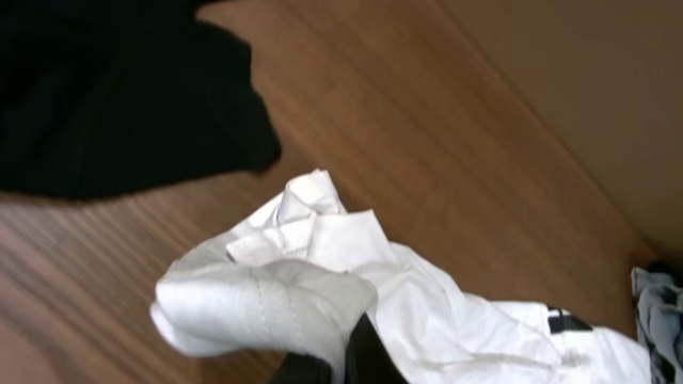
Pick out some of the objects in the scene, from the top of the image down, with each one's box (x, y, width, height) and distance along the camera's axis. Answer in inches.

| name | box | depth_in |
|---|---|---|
| black cloth garment | [0, 0, 281, 198] | 10.1 |
| gray patterned cloth | [632, 268, 51, 116] | 22.3 |

